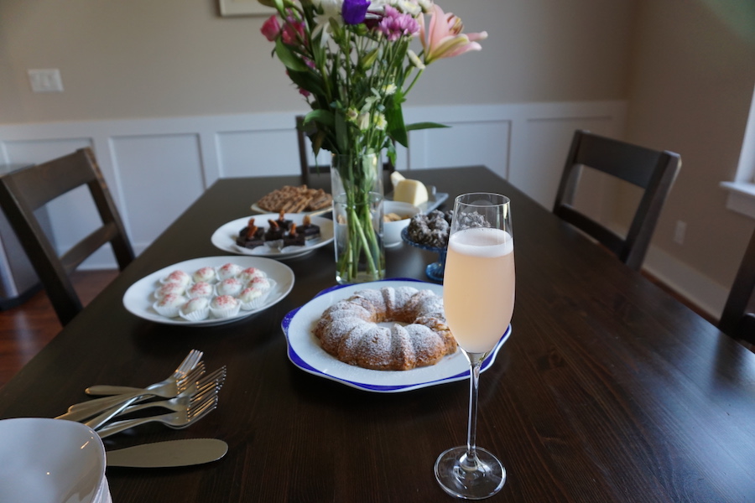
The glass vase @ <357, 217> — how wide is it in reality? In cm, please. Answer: roughly 8.2 centimetres
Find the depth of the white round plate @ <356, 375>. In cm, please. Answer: I'd estimate 87.8 centimetres.
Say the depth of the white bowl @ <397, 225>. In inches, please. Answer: 54.8 inches.
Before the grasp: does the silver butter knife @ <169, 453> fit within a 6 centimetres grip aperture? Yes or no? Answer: Yes.
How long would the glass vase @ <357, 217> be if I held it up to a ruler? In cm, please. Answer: Approximately 22.0 centimetres.
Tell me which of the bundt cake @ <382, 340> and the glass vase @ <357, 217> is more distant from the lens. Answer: The farther one is the glass vase.
